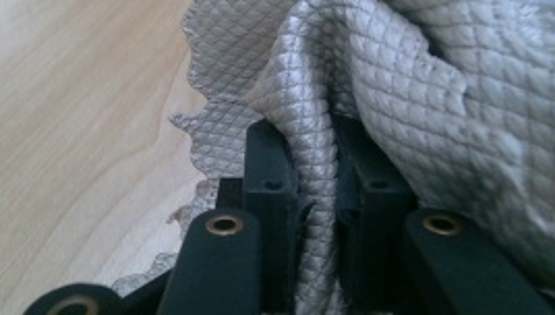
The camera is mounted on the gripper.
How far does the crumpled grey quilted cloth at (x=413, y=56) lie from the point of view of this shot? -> approximately 0.081 m
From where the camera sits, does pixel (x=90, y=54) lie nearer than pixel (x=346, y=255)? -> nope
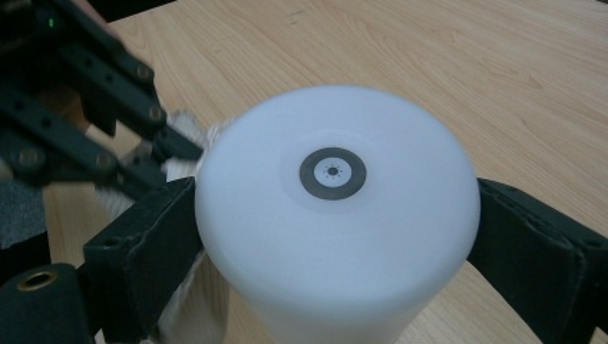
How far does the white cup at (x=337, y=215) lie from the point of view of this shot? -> approximately 0.072 m
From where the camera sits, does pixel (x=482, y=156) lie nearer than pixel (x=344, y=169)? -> nope
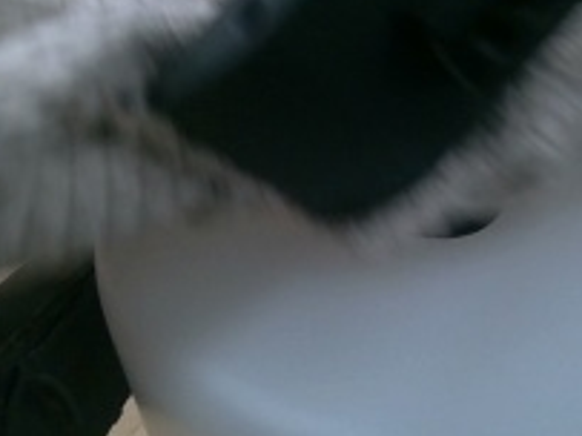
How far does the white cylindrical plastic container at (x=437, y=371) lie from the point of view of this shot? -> approximately 0.051 m
